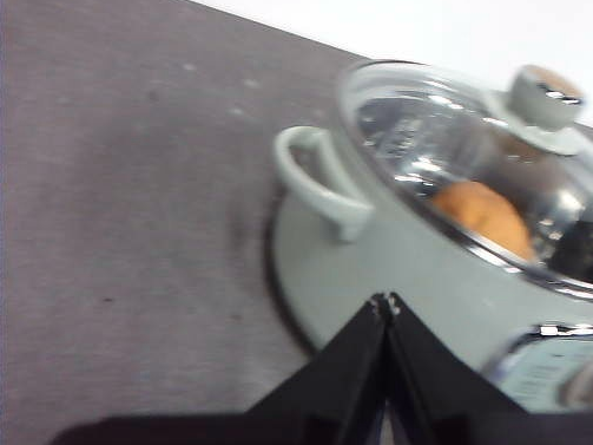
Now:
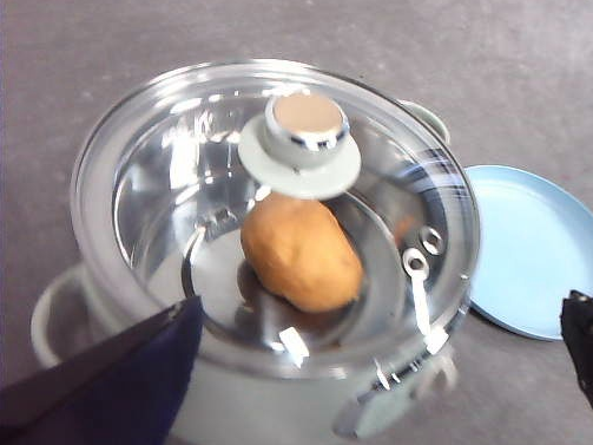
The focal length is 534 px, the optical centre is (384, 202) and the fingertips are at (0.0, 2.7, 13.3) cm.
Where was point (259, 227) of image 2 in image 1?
[452, 194]
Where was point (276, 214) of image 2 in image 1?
[469, 190]
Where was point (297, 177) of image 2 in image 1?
[527, 127]
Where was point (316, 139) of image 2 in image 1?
[559, 94]
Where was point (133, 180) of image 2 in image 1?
[368, 117]
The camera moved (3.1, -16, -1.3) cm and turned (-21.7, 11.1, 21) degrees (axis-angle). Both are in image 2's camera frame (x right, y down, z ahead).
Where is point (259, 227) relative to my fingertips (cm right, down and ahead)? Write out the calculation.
Match in image 1: (452, 194)
Lens distortion: small
With the camera's turn undone = (452, 194) rotated by (21.7, -11.1, -21) degrees = (303, -22)
Parallax in y = -22 - 227 = -249 px
Pixels from centre = -22 - 202 = -224 px
Depth = (focal length * move down - pixels from centre * move ahead) / parallax = (534 * (-16) - (-224) * (-1.3)) / (-249) = (-8544 - 291.2) / (-249) = -8835.2 / (-249) = 35.5 cm
Right of the camera = (x - centre x) * depth / focal length = (259 - 384) * 35.5 / 534 = -8.3 cm
Down from the camera = (y - centre y) * depth / focal length = (227 - 202) * 35.5 / 534 = 1.7 cm
Offset = (right, down, depth) - fingertips = (-8.3, 1.7, 35.5) - (0.0, 2.7, 13.3) = (-8.3, -1.0, 22.2) cm
Between the fingers? no
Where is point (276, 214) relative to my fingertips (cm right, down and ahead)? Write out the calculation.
Match in image 1: (469, 190)
Lens distortion: small
With the camera's turn undone = (469, 190) rotated by (21.7, -11.1, -21) degrees = (319, -33)
Parallax in y = -33 - 214 = -247 px
Pixels from centre = -33 - 202 = -235 px
Depth = (focal length * move down - pixels from centre * move ahead) / parallax = (534 * (-16) - (-235) * (-1.3)) / (-247) = (-8544 - 305.5) / (-247) = -8849.5 / (-247) = 35.8 cm
Right of the camera = (x - centre x) * depth / focal length = (276 - 384) * 35.8 / 534 = -7.2 cm
Down from the camera = (y - centre y) * depth / focal length = (214 - 202) * 35.8 / 534 = 0.8 cm
Offset = (right, down, depth) - fingertips = (-7.2, 0.8, 35.8) - (0.0, 2.7, 13.3) = (-7.2, -1.9, 22.5) cm
Between the fingers? no
